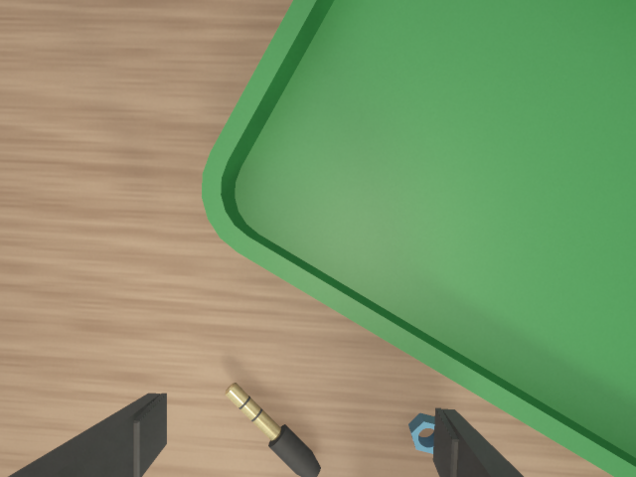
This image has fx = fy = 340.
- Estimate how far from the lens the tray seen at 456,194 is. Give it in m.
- 0.141 m
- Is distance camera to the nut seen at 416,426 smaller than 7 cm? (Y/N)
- N
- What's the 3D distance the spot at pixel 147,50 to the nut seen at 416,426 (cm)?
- 19.8 cm
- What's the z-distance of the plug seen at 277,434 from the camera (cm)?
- 14.7 cm
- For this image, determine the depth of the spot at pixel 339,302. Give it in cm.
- 12.9 cm
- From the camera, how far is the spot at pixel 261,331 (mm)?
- 152 mm
